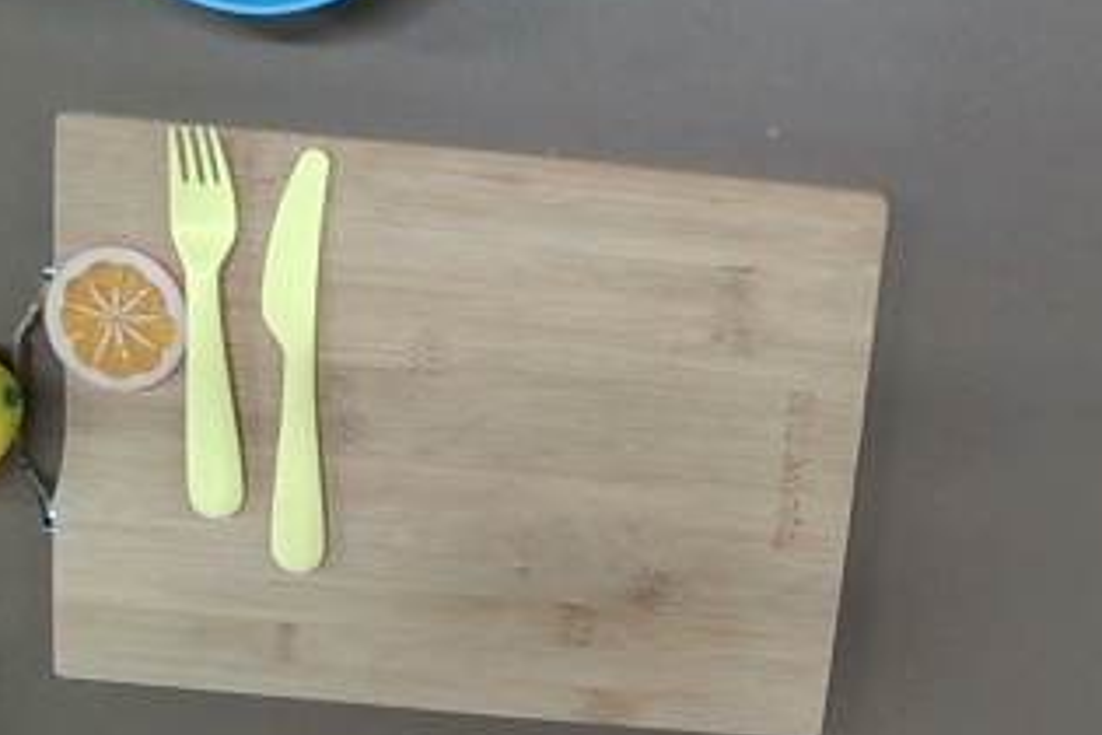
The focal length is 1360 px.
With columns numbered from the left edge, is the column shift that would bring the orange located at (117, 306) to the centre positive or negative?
Positive
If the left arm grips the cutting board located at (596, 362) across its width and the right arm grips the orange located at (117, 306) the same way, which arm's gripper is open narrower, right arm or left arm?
Right arm
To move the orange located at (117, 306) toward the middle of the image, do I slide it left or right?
Right
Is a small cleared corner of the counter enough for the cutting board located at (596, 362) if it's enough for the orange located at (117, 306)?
No
